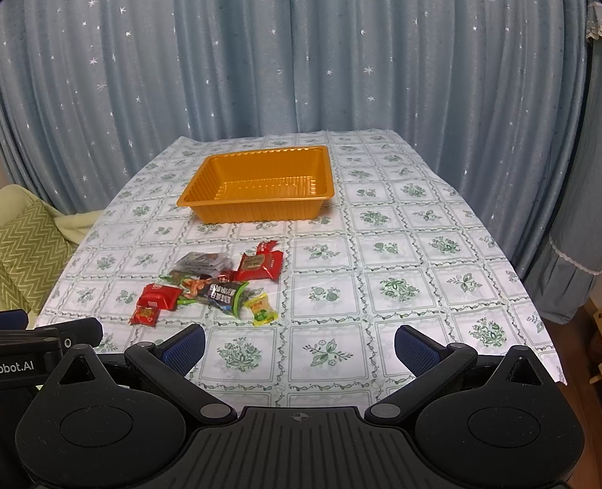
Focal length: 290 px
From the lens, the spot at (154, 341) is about 0.33 m away.
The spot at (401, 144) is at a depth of 0.80 m.
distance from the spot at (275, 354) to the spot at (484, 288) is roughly 0.30 m
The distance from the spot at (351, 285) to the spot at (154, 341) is 0.27 m.
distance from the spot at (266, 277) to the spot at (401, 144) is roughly 0.64 m
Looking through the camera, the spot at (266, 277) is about 0.39 m away.
